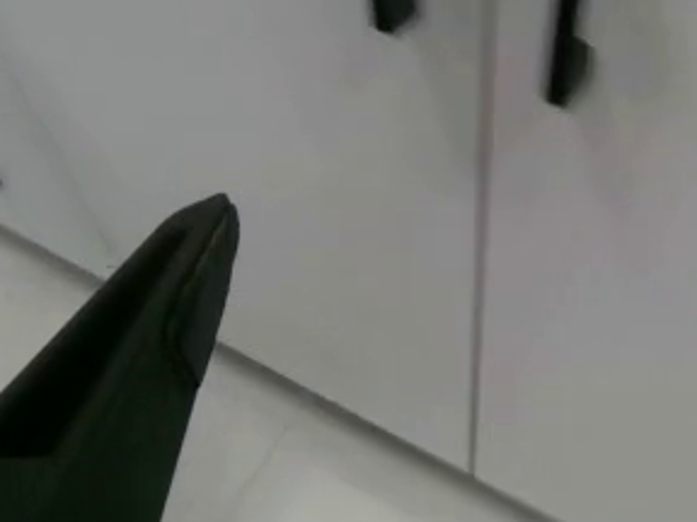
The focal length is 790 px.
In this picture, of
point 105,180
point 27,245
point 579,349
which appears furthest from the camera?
point 27,245

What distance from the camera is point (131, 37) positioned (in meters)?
0.50

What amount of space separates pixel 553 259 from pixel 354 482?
45.3 centimetres

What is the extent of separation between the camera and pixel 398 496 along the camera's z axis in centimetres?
76.5

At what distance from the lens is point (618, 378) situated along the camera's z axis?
17.11 inches

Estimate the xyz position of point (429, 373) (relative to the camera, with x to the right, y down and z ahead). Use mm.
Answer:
(61, 84, 592)

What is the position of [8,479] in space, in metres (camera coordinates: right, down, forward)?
(-0.032, 0.021, 0.084)

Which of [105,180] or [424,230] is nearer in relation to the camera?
[424,230]

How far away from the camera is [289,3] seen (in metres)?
0.38

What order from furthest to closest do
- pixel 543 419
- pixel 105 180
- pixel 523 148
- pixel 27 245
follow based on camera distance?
pixel 27 245
pixel 105 180
pixel 543 419
pixel 523 148

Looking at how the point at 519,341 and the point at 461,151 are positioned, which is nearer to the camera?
the point at 461,151

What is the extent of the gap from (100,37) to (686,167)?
0.38 m

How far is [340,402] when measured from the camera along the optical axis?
76.1 cm

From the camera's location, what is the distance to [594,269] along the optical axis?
1.242ft

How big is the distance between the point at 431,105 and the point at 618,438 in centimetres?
25.7

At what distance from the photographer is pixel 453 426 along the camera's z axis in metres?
0.64

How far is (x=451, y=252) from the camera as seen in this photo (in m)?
0.45

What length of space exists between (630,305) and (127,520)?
0.33 meters

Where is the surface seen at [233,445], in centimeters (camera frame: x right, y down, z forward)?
(-11.1, 18.5, 82.7)

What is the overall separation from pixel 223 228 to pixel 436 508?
2.242 feet

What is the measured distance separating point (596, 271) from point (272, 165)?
22.2 cm

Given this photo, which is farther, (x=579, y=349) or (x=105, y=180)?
(x=105, y=180)

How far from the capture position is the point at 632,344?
403 millimetres
